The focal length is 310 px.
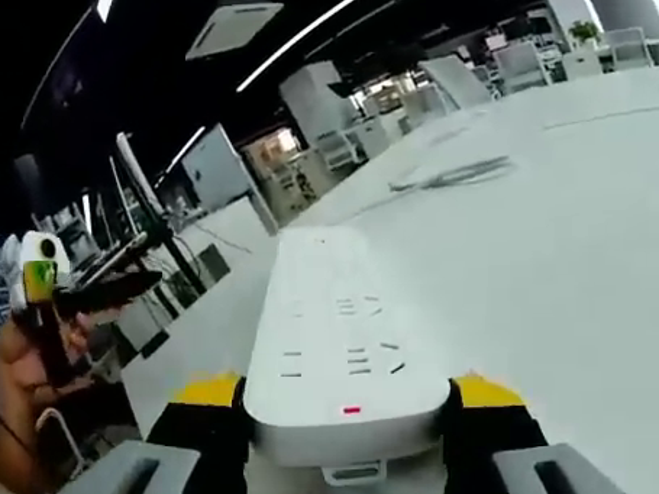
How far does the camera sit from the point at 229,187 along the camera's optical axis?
2464 mm

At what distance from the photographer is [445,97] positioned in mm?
2971

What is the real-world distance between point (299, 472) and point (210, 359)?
0.171 metres

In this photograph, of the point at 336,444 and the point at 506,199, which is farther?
the point at 506,199

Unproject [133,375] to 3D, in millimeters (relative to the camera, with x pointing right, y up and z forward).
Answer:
(-248, -162, 302)

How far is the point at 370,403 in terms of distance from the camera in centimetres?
8.5

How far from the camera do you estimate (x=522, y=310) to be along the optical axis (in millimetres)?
135

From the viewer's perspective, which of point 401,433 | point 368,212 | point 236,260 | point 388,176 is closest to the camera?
point 401,433

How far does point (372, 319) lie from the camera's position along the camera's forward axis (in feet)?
0.429

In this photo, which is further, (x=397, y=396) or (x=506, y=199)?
(x=506, y=199)

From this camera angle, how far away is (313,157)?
4222 millimetres

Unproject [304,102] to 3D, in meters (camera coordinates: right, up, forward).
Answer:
(-0.545, 3.020, 5.868)

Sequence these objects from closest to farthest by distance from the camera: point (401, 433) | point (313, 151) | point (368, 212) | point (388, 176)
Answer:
point (401, 433) < point (368, 212) < point (388, 176) < point (313, 151)

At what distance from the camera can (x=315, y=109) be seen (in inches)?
230.24

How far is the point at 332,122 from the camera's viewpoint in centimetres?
581.8

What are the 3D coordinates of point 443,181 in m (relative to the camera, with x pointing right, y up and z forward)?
(0.141, 0.081, 0.355)

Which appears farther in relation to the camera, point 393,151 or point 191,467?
point 393,151

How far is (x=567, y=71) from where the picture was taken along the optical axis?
5.898 ft

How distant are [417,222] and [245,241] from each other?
1864mm

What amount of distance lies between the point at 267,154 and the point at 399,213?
5809 millimetres

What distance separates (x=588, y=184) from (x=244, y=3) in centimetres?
334.0

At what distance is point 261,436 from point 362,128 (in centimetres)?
381.8

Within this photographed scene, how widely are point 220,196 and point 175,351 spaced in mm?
2490
